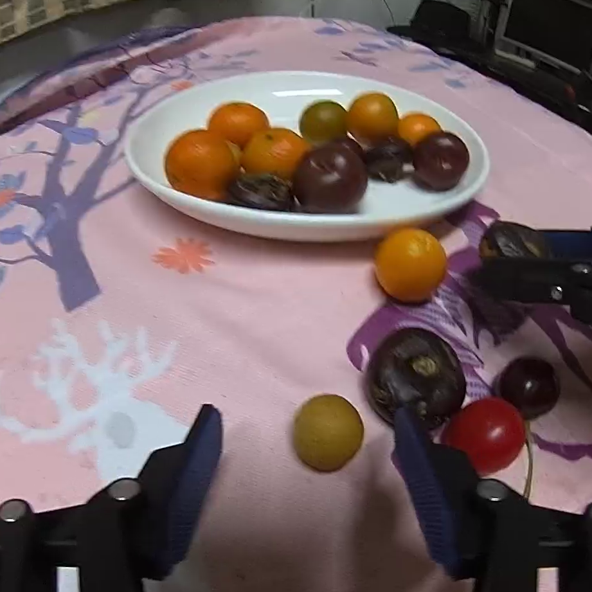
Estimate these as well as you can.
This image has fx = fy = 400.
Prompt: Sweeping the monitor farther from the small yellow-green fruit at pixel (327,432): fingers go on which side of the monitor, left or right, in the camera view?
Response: Left.

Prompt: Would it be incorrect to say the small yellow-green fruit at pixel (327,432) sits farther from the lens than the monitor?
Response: Yes.

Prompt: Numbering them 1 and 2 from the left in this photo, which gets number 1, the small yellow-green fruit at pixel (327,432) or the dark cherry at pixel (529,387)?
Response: The small yellow-green fruit.

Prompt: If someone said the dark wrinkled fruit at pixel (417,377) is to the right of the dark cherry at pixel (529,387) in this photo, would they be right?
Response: No.

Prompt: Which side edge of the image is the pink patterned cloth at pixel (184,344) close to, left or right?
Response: Left.

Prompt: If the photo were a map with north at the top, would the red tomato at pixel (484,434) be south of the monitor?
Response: Yes.

